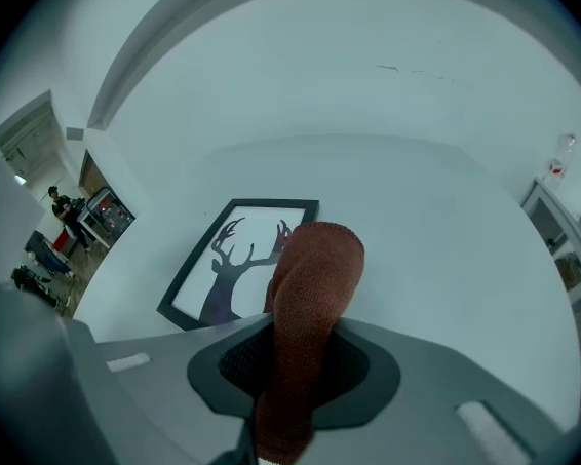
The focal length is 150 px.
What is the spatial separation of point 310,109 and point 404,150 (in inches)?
14.16

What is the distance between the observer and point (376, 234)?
0.20 meters

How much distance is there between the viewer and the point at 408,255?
0.552 ft

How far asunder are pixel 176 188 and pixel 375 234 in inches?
20.17

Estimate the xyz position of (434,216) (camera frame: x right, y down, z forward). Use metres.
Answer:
(0.238, -0.030, 0.197)

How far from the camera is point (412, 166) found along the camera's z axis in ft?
0.95

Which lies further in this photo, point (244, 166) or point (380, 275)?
point (244, 166)

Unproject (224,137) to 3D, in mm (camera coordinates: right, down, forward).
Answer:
(-327, -466, 671)

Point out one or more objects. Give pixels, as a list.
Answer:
- cloth [317,279]

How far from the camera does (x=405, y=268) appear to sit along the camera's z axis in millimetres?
159

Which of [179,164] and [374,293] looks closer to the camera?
[374,293]

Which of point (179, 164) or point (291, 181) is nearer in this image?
point (291, 181)

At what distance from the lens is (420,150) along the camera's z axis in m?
0.34

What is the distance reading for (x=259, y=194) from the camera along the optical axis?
286mm

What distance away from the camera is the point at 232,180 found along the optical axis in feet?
1.14

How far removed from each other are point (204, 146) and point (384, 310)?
3.259 ft

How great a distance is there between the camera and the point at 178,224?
0.27 m

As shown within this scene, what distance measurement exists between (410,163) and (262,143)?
477 mm
